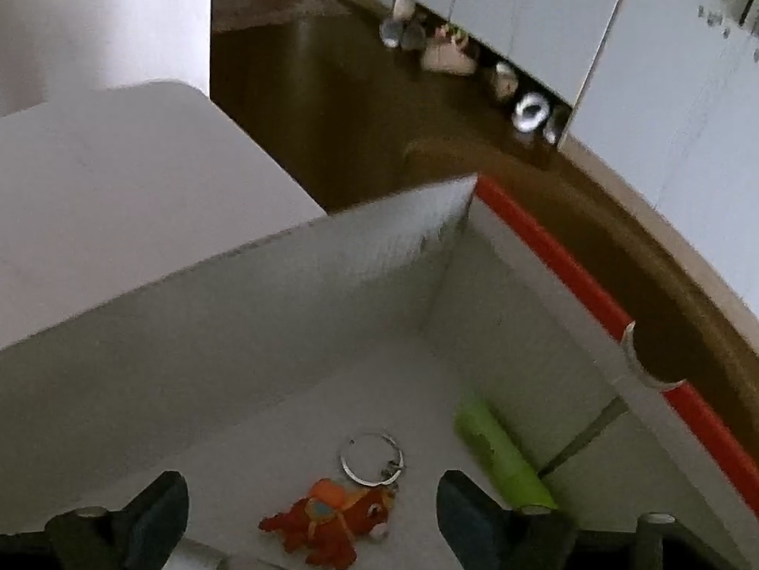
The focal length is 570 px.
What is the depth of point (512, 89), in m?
1.76
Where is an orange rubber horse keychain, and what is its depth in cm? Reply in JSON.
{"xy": [329, 517], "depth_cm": 22.0}
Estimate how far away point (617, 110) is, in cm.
143.9
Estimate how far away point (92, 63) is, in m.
0.95
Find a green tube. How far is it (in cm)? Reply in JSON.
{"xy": [477, 428], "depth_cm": 25.0}
